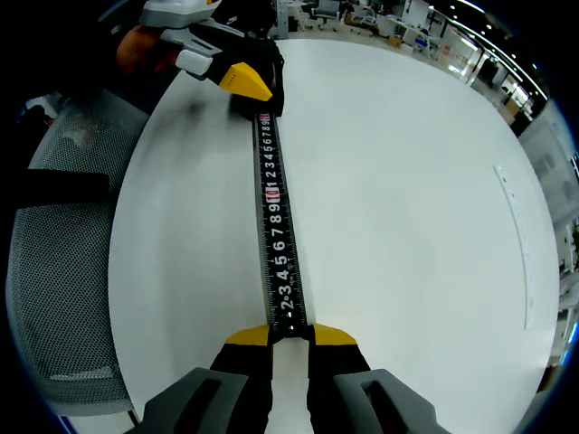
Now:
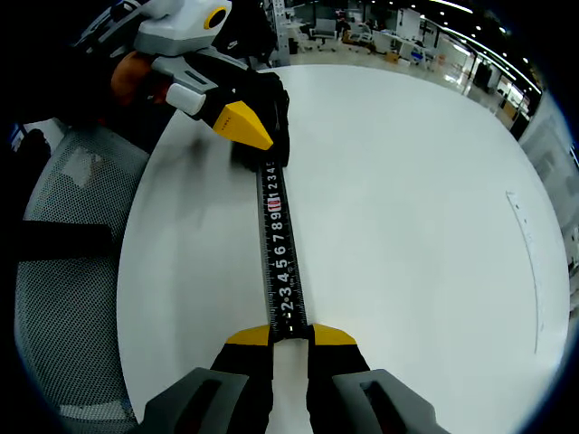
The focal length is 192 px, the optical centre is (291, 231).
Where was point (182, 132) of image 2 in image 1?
[179, 97]
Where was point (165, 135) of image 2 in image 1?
[163, 99]
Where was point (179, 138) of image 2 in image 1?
[178, 101]
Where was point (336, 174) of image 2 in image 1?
[326, 129]
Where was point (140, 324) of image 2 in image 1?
[130, 271]
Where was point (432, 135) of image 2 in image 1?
[424, 109]
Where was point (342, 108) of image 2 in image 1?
[337, 77]
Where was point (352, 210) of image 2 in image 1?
[340, 159]
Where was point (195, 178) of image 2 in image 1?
[193, 132]
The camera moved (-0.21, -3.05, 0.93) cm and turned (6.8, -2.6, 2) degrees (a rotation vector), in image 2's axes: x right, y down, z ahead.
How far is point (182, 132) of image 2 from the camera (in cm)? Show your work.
In image 1: (179, 97)
Lens distortion: too large to triangulate
Depth by eye: about 24.5 cm
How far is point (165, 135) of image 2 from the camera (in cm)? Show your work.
In image 1: (163, 99)
Lens distortion: too large to triangulate
Depth by eye: about 25.3 cm
